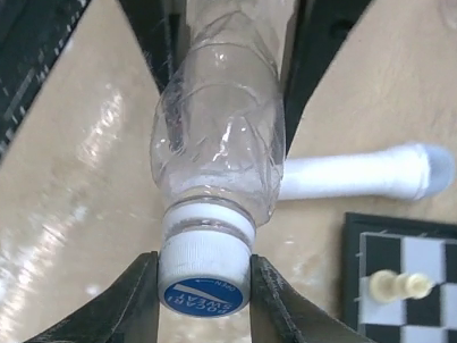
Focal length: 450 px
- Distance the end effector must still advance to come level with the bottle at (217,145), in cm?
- 3.3 cm or so.
